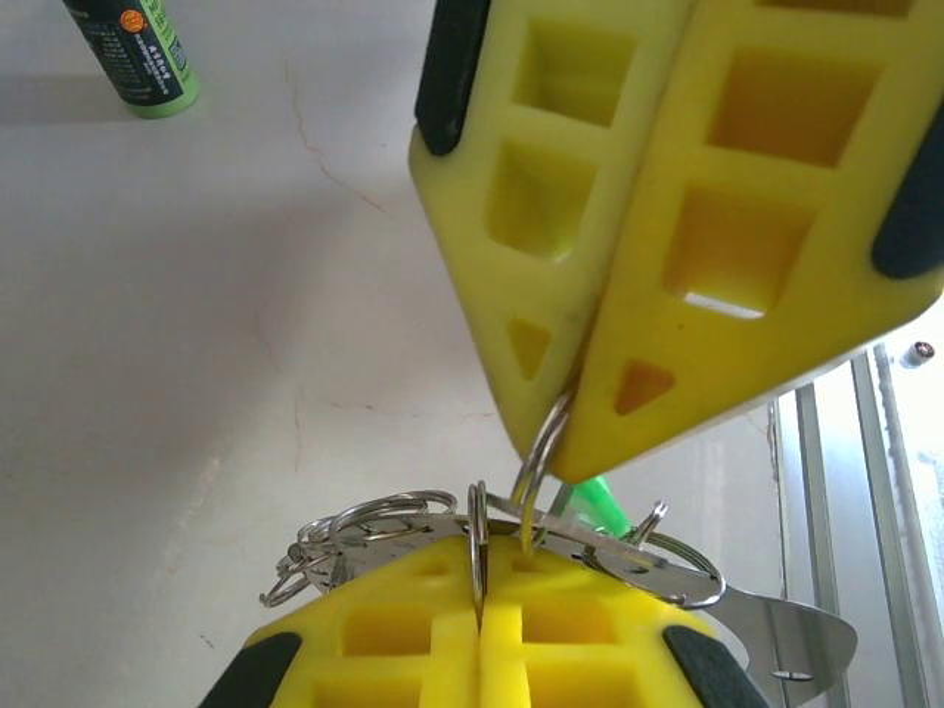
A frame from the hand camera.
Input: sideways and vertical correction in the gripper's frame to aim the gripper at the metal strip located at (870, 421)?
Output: Right 19.1 centimeters, down 7.9 centimeters
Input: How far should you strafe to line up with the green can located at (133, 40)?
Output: Left 20.6 centimeters
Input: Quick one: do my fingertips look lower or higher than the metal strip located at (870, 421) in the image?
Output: Lower
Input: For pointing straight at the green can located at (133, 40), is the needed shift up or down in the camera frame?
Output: Up
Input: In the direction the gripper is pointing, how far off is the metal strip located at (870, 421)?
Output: Approximately 17.0 centimeters
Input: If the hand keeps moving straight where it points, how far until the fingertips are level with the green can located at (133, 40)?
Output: Approximately 31.8 centimeters
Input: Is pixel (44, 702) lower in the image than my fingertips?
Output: Yes
